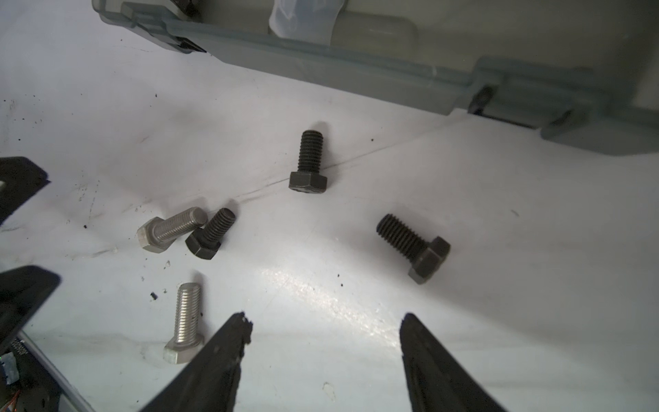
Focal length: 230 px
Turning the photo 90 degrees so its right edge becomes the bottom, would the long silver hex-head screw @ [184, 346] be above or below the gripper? above
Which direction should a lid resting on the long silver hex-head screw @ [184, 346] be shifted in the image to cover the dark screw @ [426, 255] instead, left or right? right
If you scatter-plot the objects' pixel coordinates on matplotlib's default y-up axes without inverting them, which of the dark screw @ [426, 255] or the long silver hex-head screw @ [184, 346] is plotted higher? the long silver hex-head screw
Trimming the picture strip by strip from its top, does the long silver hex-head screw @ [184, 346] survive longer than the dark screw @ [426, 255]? yes
